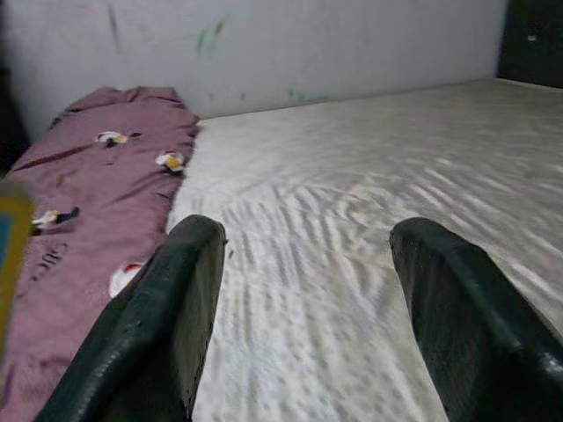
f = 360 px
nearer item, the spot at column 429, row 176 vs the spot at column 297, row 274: The spot at column 297, row 274
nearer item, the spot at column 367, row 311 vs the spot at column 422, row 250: The spot at column 422, row 250
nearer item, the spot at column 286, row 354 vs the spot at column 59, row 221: The spot at column 286, row 354
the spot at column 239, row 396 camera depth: 13.3 inches
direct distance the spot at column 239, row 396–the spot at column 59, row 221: 19.4 inches
